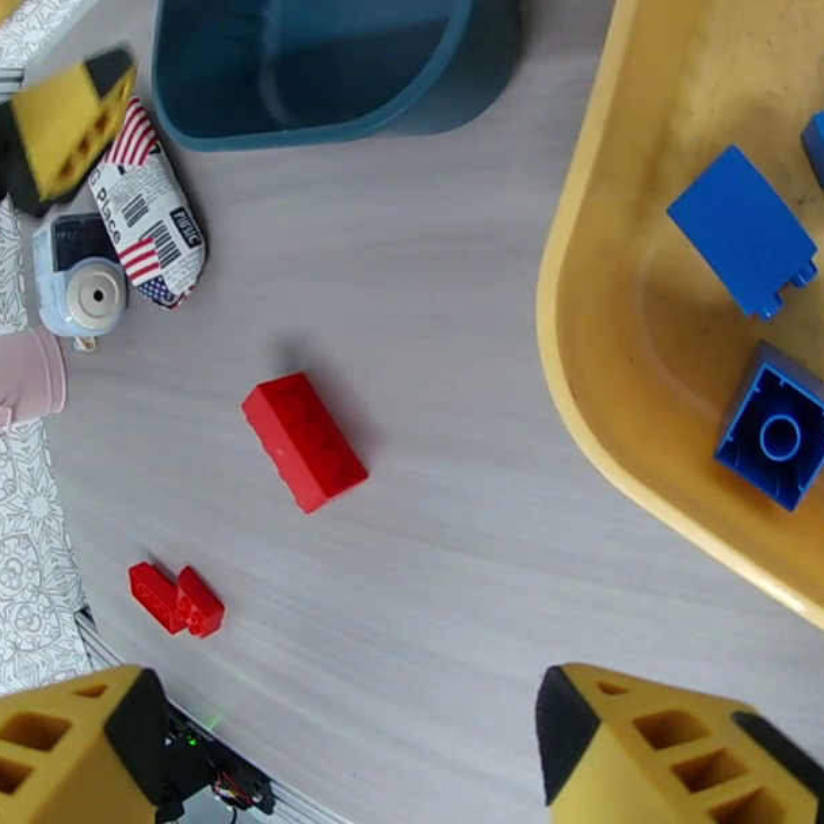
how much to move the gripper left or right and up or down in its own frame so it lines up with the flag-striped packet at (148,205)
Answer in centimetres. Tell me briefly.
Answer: You'd move 12.7 centimeters left and 5.7 centimeters up.
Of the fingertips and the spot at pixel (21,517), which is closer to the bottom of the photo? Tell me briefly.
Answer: The fingertips are nearer the bottom of the photo than the spot at pixel (21,517).
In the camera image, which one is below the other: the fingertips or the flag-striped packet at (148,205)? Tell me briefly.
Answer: The fingertips appear below the flag-striped packet at (148,205) in the camera image.
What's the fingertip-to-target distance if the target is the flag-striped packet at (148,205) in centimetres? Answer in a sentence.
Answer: The Euclidean distance from the gripper fingertips to the flag-striped packet at (148,205) is 30.0 centimeters.
